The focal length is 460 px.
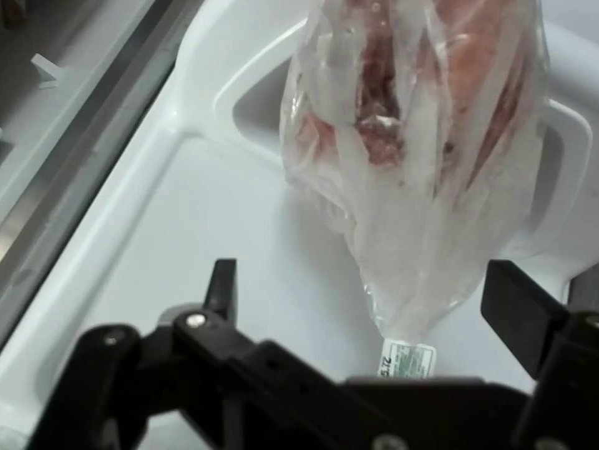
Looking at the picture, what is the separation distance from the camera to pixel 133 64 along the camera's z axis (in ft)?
1.01

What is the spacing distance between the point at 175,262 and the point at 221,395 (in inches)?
7.24

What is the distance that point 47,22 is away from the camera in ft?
1.68

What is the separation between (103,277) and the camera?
25.6 cm

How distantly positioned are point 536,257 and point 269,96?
0.646 ft

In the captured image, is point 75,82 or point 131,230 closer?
point 131,230

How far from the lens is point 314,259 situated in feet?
0.98

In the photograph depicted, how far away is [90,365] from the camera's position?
0.312ft

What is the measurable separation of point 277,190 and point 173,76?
0.11m

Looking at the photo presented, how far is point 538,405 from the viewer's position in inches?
3.17

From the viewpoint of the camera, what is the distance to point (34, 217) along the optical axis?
259 millimetres

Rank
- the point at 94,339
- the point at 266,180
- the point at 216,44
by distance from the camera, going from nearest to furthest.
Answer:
the point at 94,339, the point at 216,44, the point at 266,180

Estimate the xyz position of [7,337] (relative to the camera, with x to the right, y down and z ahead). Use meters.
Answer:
(-0.156, 0.060, 0.236)

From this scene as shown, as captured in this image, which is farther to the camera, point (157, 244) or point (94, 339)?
point (157, 244)

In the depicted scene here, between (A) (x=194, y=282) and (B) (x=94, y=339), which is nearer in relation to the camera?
(B) (x=94, y=339)

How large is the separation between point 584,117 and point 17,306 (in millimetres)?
296

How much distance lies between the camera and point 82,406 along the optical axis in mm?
84

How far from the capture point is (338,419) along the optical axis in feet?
0.25

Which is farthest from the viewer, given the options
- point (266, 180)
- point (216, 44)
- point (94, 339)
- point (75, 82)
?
point (75, 82)

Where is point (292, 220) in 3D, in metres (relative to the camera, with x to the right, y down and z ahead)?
(-0.005, -0.003, 0.304)

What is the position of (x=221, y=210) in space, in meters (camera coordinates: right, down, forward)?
(-0.050, -0.009, 0.291)

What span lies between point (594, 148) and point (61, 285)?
280 millimetres
